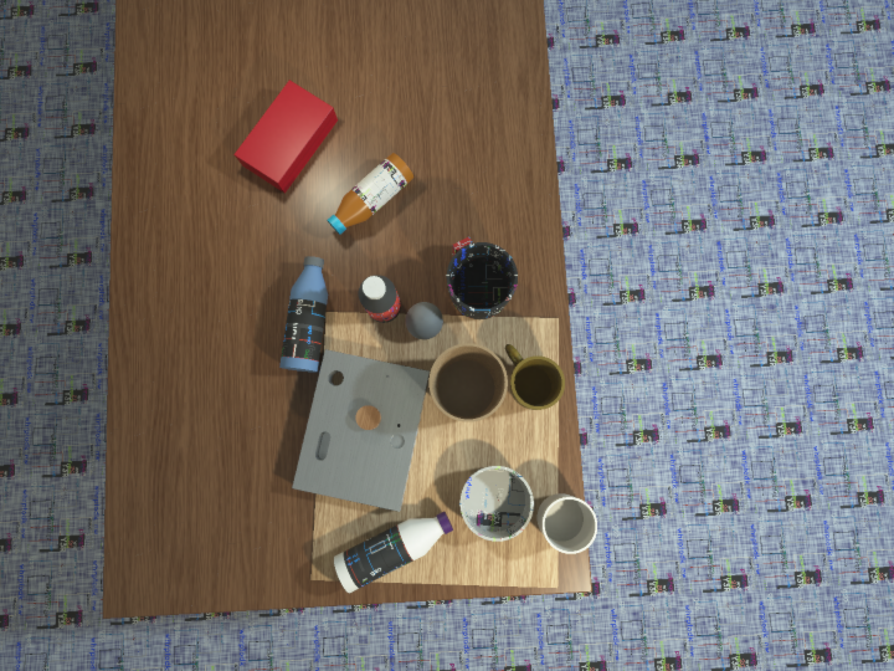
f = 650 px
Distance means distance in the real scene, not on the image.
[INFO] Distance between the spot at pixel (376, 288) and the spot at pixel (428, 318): 0.108 m
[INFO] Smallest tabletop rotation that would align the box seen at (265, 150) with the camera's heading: 36 deg
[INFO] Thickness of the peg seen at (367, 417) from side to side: 0.035 m
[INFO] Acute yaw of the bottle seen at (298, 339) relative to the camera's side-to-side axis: 84 deg
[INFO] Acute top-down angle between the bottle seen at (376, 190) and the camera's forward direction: 49 deg
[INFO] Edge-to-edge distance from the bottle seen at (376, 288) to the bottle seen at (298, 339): 0.057 m
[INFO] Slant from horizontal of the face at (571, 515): 0 deg
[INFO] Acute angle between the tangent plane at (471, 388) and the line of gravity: 90 deg
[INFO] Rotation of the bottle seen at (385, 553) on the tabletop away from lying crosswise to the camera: 26 deg
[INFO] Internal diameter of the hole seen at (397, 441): 0.021 m
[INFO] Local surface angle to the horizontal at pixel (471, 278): 0 deg
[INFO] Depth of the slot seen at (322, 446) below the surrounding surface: 0.025 m
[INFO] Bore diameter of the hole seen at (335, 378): 0.023 m
